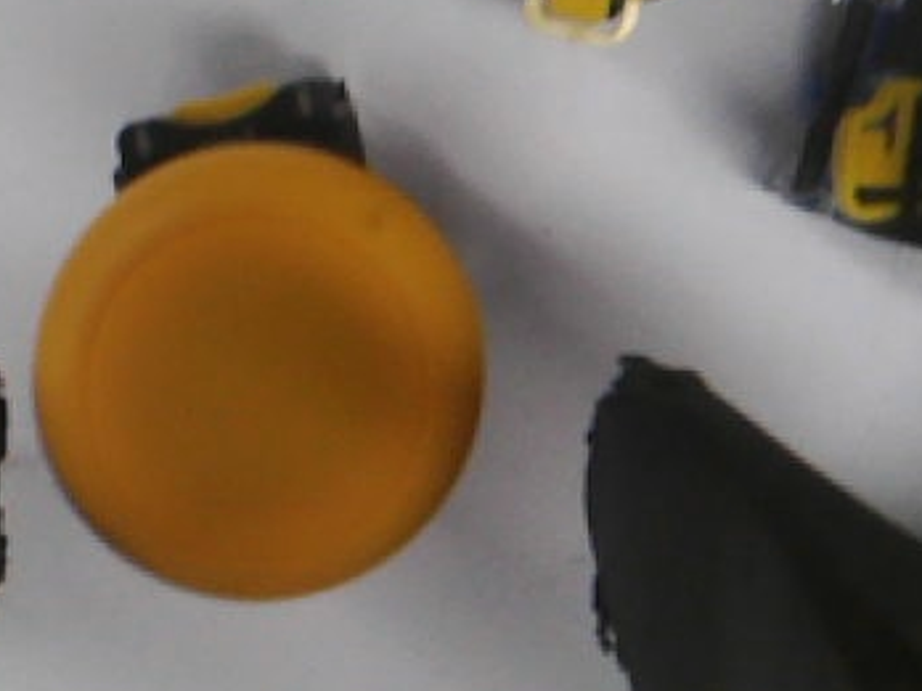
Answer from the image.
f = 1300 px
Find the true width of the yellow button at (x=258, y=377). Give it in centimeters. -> It's about 3.7 cm across.
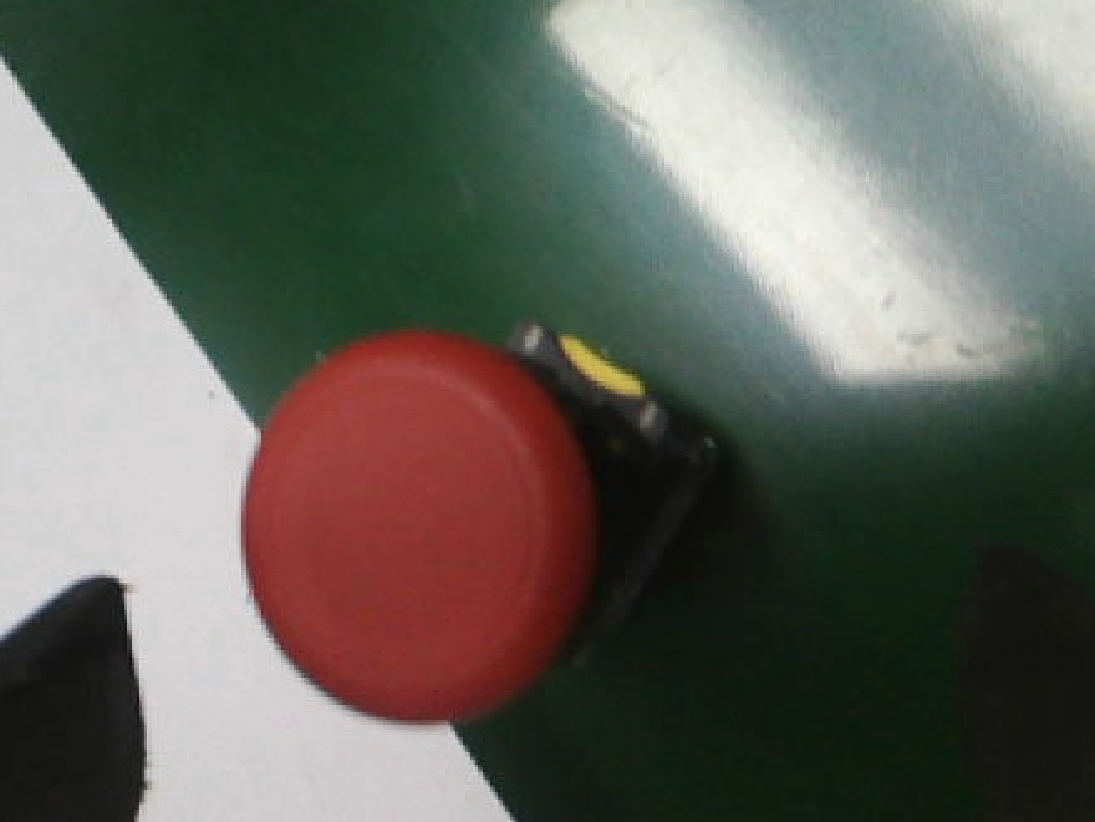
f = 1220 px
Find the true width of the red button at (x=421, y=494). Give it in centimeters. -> It's about 3.5 cm across.
